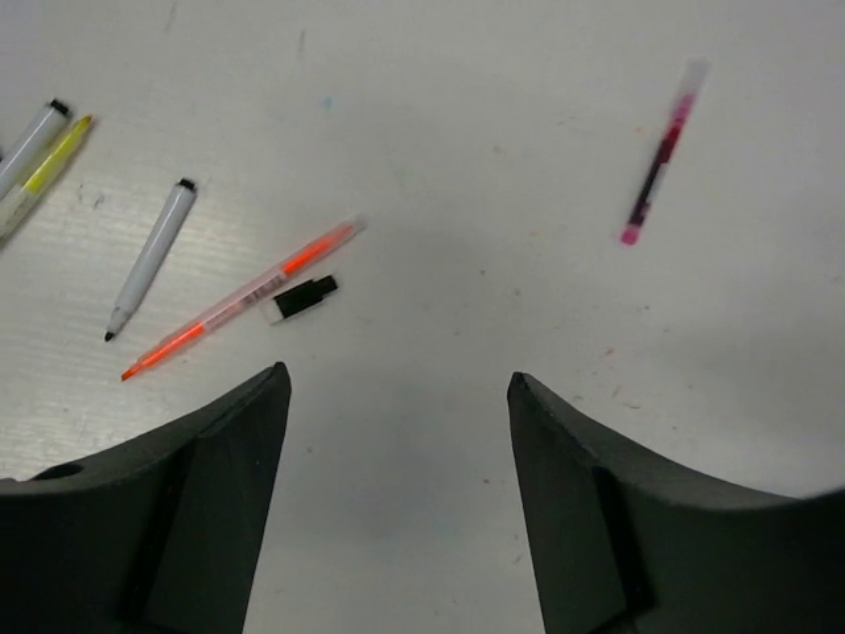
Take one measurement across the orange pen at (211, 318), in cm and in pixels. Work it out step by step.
Actual size ~ 14.7 cm
Opposite edges: (121, 376), (364, 221)
Size in the image = sqrt((364 - 121)**2 + (376 - 221)**2) = 288 px
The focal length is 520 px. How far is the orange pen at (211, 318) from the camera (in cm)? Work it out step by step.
Depth = focal length * actual size / size in the image = 520 * 14.7 / 288 = 26.5 cm
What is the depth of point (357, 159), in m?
0.289
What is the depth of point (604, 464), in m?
0.082
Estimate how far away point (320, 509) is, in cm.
28.5
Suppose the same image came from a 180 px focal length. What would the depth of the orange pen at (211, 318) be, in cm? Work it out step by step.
Depth = focal length * actual size / size in the image = 180 * 14.7 / 288 = 9.2 cm
